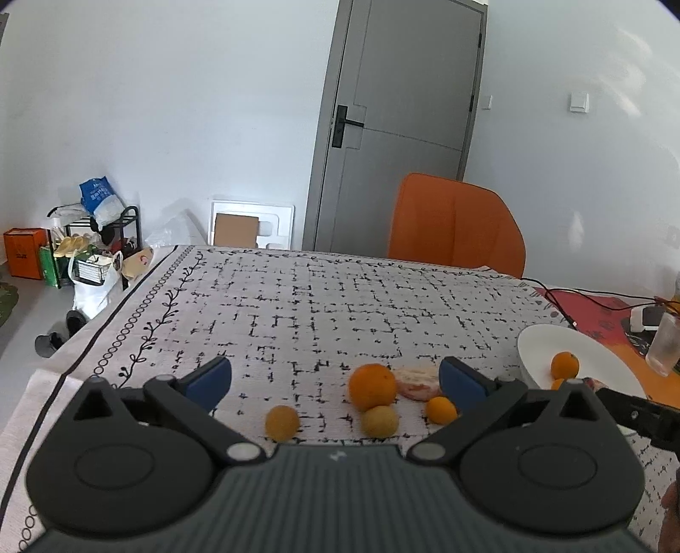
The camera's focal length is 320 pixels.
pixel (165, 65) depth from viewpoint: 1.22m
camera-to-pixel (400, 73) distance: 1.41m
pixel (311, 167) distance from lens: 1.59m
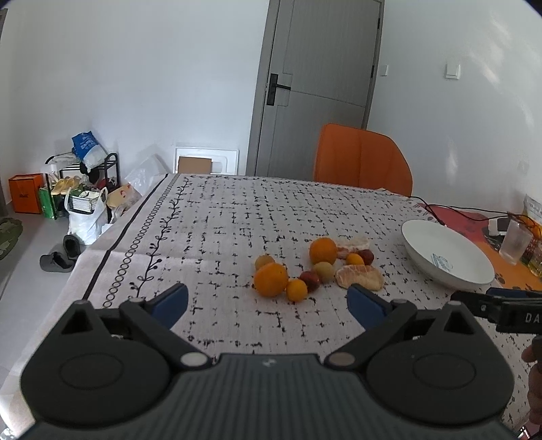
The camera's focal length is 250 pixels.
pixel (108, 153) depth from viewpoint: 1.58m
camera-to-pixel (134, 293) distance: 0.24m
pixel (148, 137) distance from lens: 1.59m
